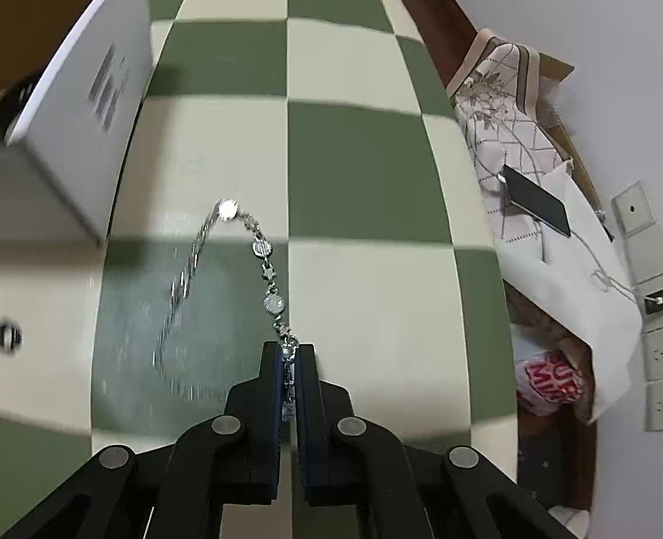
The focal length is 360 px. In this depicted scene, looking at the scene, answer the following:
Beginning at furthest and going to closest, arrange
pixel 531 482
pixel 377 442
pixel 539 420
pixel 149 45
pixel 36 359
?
1. pixel 539 420
2. pixel 531 482
3. pixel 149 45
4. pixel 36 359
5. pixel 377 442

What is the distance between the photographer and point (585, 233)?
0.51 m

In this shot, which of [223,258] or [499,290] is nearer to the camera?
[223,258]

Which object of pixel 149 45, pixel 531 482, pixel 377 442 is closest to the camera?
pixel 377 442

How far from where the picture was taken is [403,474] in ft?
0.21

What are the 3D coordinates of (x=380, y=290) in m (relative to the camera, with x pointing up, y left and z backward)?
(-0.008, -0.019, -0.144)

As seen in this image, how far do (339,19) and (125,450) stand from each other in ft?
0.85

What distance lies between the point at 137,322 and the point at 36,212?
0.06 m

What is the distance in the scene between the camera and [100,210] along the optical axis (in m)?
0.12

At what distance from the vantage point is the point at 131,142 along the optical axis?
14.3 cm

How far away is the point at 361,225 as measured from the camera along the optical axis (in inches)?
5.97

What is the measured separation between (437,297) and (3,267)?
19.2 cm

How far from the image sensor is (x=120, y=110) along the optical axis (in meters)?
0.12

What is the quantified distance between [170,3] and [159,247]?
7.53 inches

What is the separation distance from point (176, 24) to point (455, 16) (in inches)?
47.16

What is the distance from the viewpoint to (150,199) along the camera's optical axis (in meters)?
0.14

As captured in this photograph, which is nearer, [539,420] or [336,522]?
[336,522]

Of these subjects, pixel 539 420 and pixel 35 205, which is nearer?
pixel 35 205

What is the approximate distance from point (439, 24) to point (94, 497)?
1.39 metres

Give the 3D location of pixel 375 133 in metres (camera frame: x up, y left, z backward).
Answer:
(0.067, -0.023, -0.171)

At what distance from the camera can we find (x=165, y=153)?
14.4 cm

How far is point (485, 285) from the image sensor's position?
0.16 meters

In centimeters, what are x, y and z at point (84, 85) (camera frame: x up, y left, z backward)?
(6.1, 8.0, -8.7)
